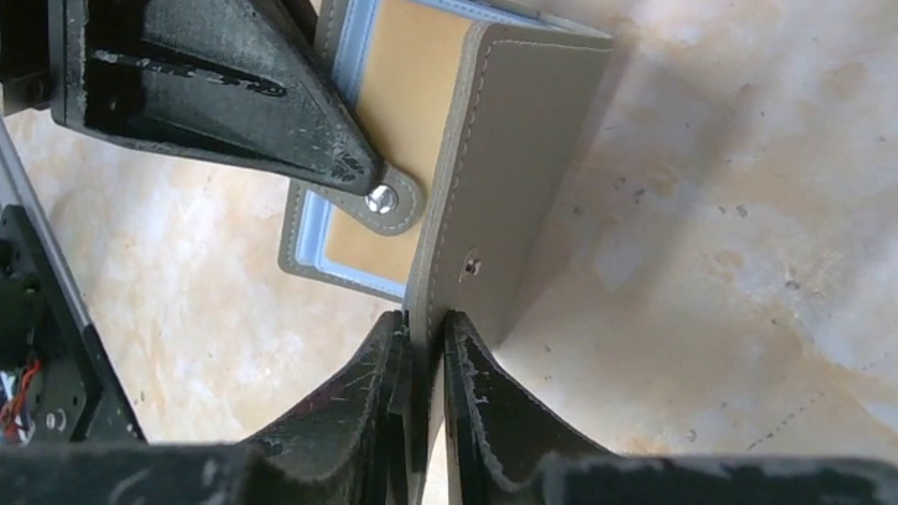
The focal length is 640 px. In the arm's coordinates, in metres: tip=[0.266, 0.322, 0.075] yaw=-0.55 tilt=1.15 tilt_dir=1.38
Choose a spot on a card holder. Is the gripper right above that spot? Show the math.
Card holder: at (468, 73)
Going straight down, the gripper lands at: (550, 328)
Gap right in the image ≈ 0.029 m (measured parallel to the ground, though from here the point appears left of the landing spot)
Gap up in the image ≈ 0.047 m
Image right, in the arm's axes = (cos(yaw), sin(yaw)) = (cos(-0.55), sin(-0.55)) = (0.853, -0.523)
Image up, in the arm's axes = (-sin(yaw), cos(yaw)) = (0.523, 0.853)
Move = gap right × image right + gap up × image up = 0.029 × (0.853, -0.523) + 0.047 × (0.523, 0.853) = (0.049, 0.025) m
Goal = tip + move = (0.266, 0.322) + (0.049, 0.025) = (0.315, 0.347) m
Distance to move = √(0.049² + 0.025²) = 0.055 m
Lined up (within 0.02 m)? 0.055 ≥ 0.02, so no
